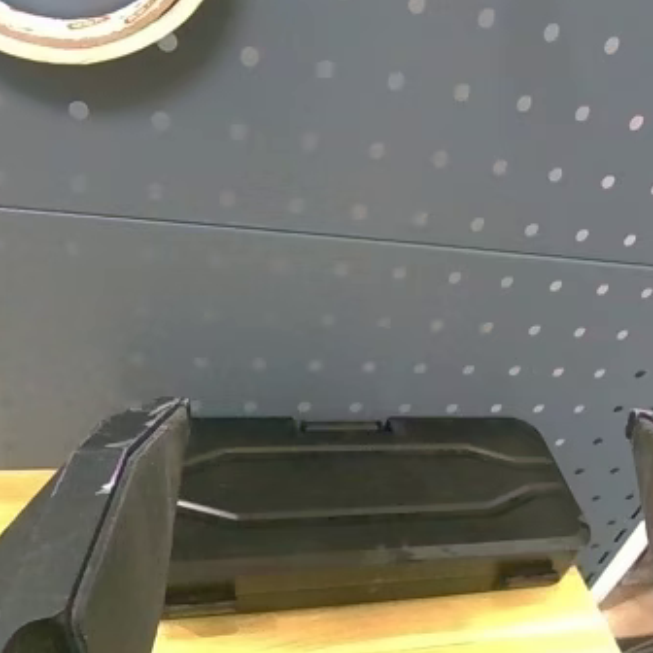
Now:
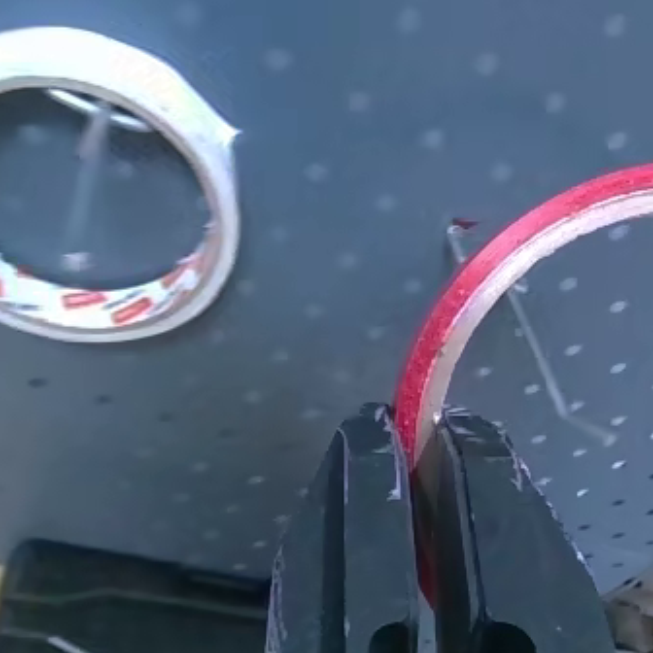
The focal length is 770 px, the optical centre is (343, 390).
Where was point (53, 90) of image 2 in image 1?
out of view
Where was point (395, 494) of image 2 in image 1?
on the gripper
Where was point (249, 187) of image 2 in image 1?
out of view
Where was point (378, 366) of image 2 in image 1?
[432, 57]
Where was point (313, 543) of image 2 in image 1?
on the gripper
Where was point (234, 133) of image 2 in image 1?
out of view
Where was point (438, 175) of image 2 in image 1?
out of view
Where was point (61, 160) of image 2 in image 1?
out of view
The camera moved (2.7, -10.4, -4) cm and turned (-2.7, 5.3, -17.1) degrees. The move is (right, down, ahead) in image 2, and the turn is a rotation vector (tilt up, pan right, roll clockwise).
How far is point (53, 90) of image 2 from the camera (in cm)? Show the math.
Match in image 1: out of view, so can't triangulate
Depth by eye ≈ 19.2 cm
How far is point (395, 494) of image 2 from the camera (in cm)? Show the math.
Match in image 1: it moves with the camera, so can't triangulate
Depth by eye ≈ 9.8 cm
